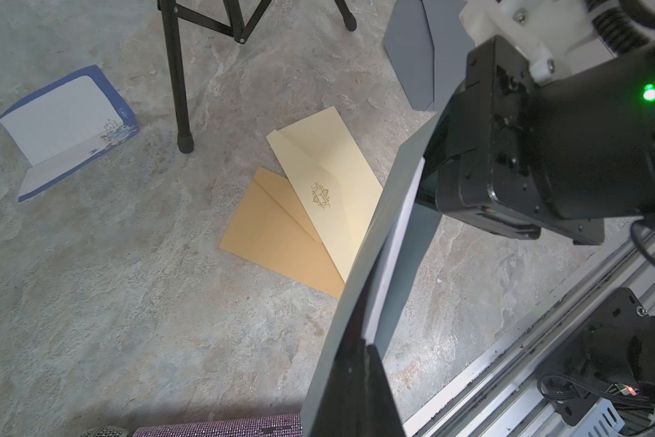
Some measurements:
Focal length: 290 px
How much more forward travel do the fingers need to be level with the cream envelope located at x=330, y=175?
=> 29.8cm.
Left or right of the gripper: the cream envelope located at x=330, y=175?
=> Left.
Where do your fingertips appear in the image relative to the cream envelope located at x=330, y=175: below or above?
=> Below.
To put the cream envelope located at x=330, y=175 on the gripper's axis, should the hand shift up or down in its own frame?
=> Down.
